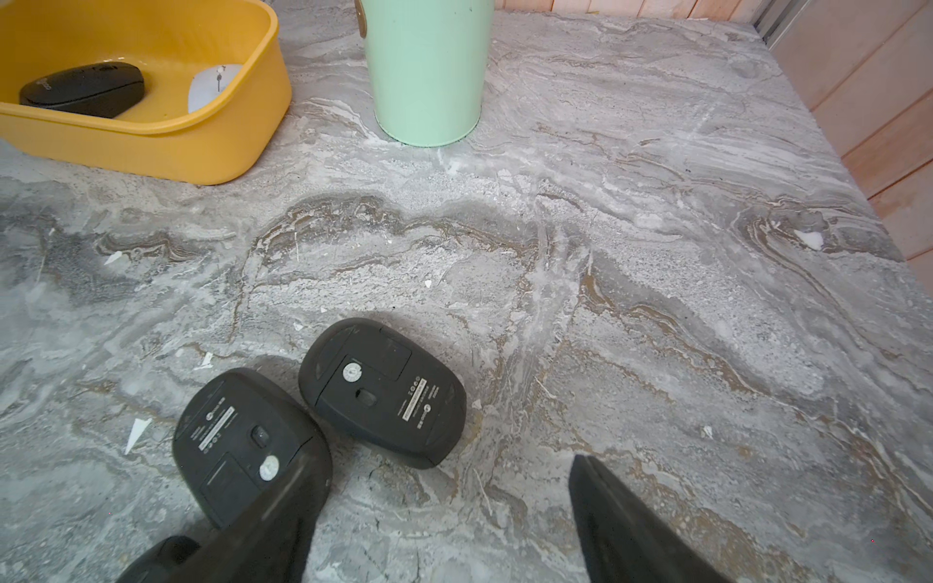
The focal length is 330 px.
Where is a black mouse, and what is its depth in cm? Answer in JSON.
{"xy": [374, 383], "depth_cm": 18.6}
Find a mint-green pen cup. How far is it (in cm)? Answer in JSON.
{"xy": [425, 37], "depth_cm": 23.6}
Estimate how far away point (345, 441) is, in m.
0.20
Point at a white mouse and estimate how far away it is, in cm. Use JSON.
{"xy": [209, 83], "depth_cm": 30.2}
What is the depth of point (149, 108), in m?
0.32
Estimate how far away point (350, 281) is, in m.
0.25
